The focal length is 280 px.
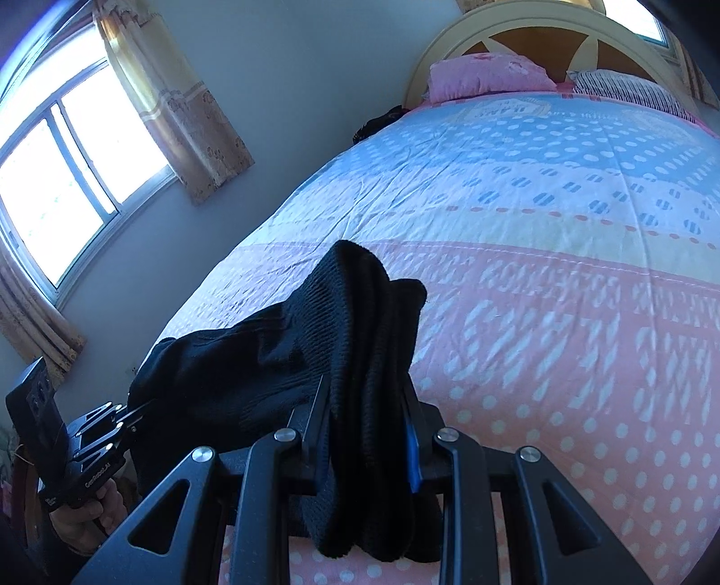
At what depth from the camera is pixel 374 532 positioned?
8.1 centimetres

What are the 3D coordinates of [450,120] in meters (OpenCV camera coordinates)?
(0.264, -0.569, 0.659)

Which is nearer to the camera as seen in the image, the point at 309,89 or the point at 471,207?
the point at 471,207

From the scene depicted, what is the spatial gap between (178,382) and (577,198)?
0.457 meters

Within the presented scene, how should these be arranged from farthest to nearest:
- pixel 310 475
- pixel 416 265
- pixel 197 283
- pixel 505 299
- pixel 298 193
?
pixel 197 283 > pixel 298 193 > pixel 416 265 > pixel 505 299 > pixel 310 475

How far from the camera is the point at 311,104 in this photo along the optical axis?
1422 millimetres

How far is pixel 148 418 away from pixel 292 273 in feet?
0.886

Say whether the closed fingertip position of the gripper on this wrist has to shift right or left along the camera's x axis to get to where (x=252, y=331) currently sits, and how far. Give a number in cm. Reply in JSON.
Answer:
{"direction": "left", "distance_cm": 7.1}

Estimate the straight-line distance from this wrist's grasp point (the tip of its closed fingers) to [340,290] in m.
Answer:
0.049

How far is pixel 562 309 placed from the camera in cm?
17.3

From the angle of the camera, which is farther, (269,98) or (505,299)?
(269,98)

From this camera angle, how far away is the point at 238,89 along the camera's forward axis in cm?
105.3

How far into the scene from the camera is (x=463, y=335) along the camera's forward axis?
0.202 m

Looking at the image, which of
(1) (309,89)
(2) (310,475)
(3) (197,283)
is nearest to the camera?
(2) (310,475)

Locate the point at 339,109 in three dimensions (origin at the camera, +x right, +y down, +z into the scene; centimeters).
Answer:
(-16.7, -143.2, 159.2)

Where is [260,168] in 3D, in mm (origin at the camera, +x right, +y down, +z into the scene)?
(-555, -770, 1295)

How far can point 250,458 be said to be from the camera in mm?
63

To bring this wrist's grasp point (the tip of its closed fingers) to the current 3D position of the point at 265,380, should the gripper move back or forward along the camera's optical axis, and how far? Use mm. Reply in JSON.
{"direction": "forward", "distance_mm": 29}

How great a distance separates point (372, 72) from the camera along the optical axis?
1330 mm

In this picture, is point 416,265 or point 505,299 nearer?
point 505,299

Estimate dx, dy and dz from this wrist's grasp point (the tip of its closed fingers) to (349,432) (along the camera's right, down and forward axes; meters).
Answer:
(-0.006, 0.007, -0.037)

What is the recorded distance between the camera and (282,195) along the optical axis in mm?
1432

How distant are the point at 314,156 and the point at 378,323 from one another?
1752 millimetres

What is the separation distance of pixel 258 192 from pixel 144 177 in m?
0.659

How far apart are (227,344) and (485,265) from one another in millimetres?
225

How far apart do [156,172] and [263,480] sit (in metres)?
1.559

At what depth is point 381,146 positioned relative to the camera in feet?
2.298
